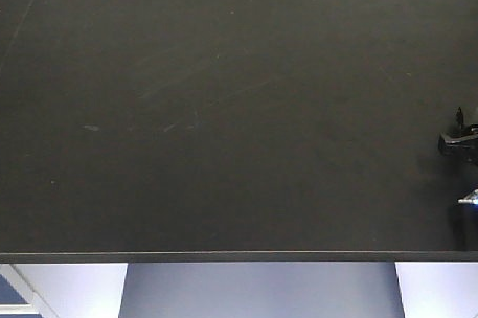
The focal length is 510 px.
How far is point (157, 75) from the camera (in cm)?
72.5
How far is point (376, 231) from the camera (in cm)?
57.5
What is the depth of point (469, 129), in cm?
60.0
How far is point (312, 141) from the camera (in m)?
0.653
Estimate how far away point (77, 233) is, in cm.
57.2
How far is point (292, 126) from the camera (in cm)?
67.4
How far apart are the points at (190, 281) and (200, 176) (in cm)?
80.1
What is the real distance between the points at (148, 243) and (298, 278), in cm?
85.0
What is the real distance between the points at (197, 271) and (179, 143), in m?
0.794
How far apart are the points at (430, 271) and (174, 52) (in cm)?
68.6
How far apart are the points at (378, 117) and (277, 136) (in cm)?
13.5
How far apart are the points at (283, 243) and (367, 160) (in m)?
0.151
